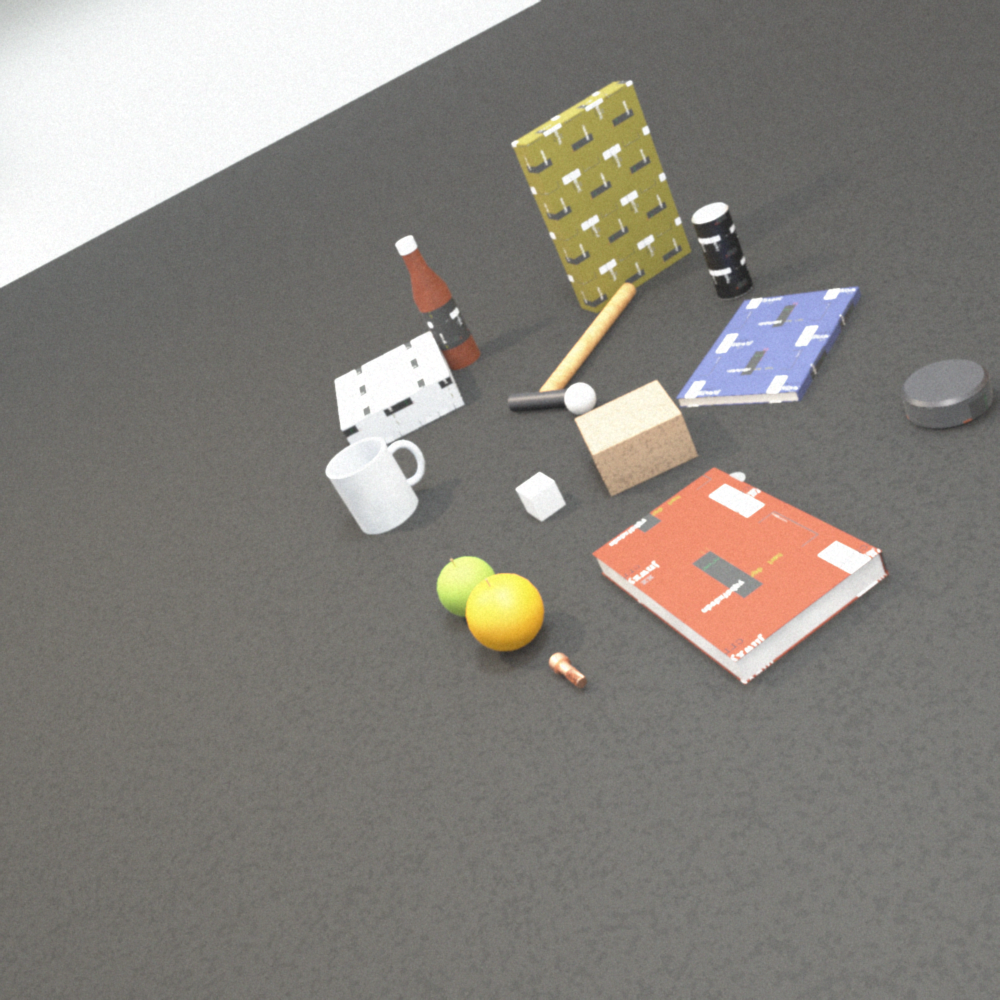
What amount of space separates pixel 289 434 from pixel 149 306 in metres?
1.70

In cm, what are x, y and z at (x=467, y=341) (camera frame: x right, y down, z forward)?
(-5.5, -26.9, 166.8)

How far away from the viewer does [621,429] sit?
116.3 cm

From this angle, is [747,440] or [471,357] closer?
[747,440]

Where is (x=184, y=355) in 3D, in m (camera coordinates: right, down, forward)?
(-0.813, -0.372, 2.531)

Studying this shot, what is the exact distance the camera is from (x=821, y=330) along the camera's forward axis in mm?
1247

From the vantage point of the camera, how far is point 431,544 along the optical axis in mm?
1265

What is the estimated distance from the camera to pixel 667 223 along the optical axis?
162.5 centimetres

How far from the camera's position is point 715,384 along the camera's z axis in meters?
1.25

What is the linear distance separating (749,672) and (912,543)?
0.664 feet

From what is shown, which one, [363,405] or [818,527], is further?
[363,405]

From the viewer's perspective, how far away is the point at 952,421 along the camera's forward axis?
3.283ft

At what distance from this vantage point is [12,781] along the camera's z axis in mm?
1240

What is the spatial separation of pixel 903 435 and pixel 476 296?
107.7 centimetres

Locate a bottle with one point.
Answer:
[439,309]

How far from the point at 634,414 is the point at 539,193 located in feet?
1.75

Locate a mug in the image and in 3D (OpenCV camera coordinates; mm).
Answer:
(375, 483), at (-166, -22, 1308)

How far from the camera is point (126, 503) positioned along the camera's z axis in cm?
185.5

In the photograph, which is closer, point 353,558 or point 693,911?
point 693,911
